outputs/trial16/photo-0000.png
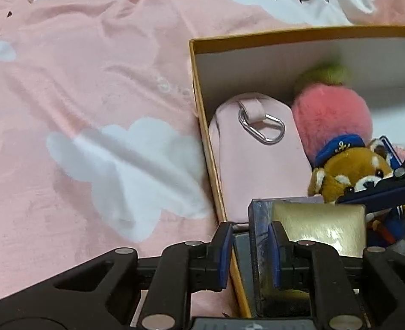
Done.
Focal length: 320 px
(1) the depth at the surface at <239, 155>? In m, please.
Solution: The scene depth at the surface at <239, 155> is 0.272m.
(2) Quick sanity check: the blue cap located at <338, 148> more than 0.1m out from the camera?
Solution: yep
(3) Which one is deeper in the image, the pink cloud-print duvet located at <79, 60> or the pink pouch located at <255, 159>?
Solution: Between the pink pouch located at <255, 159> and the pink cloud-print duvet located at <79, 60>, the greater distance from the camera belongs to the pink cloud-print duvet.
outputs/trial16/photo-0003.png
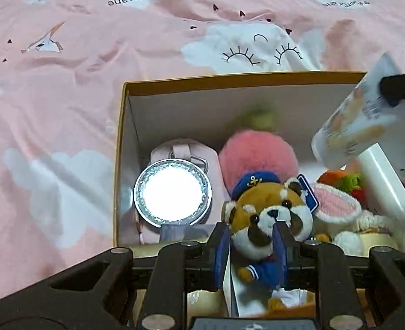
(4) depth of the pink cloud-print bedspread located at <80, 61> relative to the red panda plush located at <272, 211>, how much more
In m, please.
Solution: Relative to the red panda plush located at <272, 211>, the pink cloud-print bedspread located at <80, 61> is further back by 0.217m.
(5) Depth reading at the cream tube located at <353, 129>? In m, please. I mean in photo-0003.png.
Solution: Seen from the camera, the cream tube located at <353, 129> lies at a depth of 0.208m.
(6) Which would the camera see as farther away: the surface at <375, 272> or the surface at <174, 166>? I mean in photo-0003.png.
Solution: Of the two, the surface at <375, 272> and the surface at <174, 166>, the farther is the surface at <174, 166>.
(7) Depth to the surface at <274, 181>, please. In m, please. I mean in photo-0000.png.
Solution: From where the picture was taken, the surface at <274, 181> is about 0.262m away.
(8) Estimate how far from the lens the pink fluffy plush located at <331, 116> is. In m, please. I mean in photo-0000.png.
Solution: The range from the camera to the pink fluffy plush located at <331, 116> is 0.265m.
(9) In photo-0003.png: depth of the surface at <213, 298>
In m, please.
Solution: The image puts the surface at <213, 298> at a depth of 0.181m.
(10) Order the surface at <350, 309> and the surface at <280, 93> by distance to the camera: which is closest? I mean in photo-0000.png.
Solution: Between the surface at <350, 309> and the surface at <280, 93>, the one closer to the camera is the surface at <350, 309>.
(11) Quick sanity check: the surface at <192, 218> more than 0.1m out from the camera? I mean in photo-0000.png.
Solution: yep
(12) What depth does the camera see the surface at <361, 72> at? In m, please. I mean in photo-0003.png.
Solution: Measured from the camera, the surface at <361, 72> is 0.299m away.
